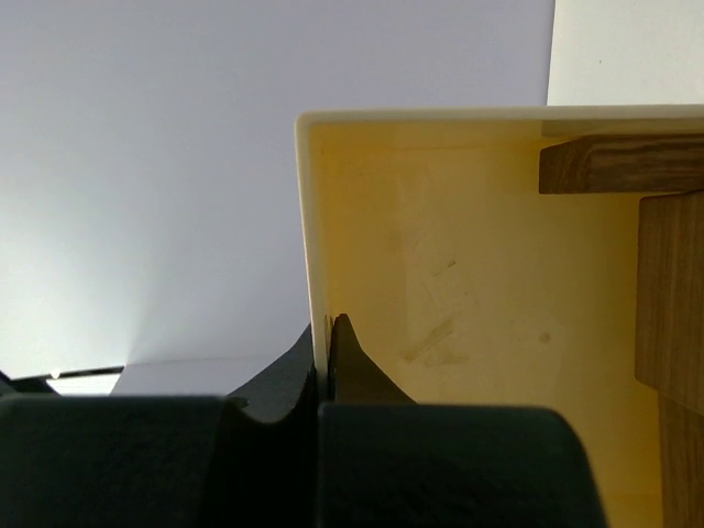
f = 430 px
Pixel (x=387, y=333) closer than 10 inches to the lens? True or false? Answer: True.
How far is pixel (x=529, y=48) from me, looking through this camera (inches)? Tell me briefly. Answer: The range from the camera to pixel (x=529, y=48) is 18.8 inches.
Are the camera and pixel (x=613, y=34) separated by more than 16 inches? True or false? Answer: False.
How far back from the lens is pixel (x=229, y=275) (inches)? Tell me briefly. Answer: The z-distance from the camera to pixel (x=229, y=275) is 27.5 inches.
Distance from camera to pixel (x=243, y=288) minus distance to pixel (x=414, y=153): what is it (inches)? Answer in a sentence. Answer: How much farther pixel (x=243, y=288) is than pixel (x=414, y=153) from the camera: 21.9 inches.
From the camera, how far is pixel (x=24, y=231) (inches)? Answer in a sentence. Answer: The distance between the camera and pixel (x=24, y=231) comes out to 26.1 inches.
